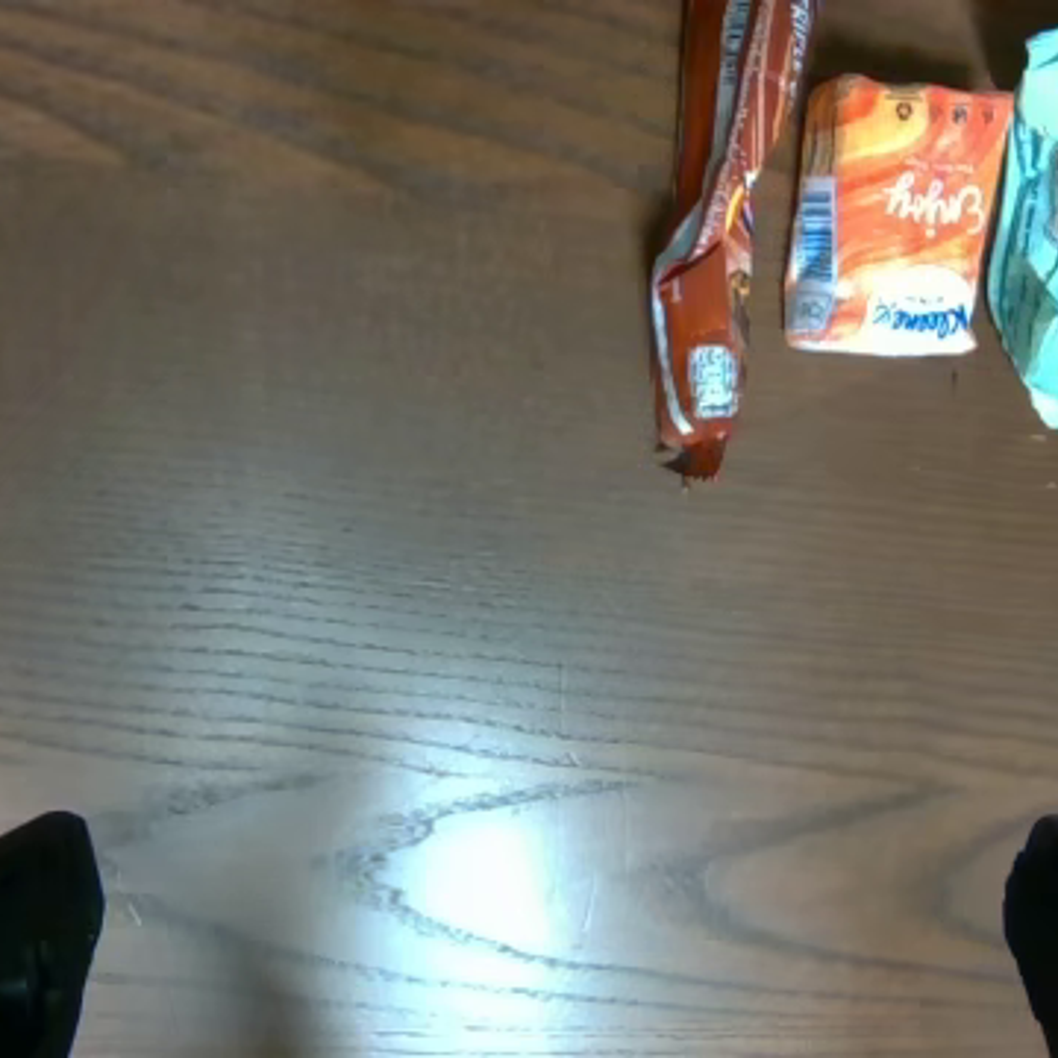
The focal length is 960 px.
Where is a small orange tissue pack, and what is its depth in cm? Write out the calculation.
Location: (906, 145)
Edges: (879, 355), (912, 87)
Size in pixels = √((912 - 879)² + (355 - 87)²) = 270 px
Actual size ≈ 7.2 cm
Depth = focal length · actual size / size in pixels = 960 · 7.2 / 270 = 25.6 cm
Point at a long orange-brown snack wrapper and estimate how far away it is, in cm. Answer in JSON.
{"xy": [703, 318], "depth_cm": 25.4}
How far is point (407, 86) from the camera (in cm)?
26.7
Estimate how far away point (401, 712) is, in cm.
30.9
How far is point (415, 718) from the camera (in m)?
0.309
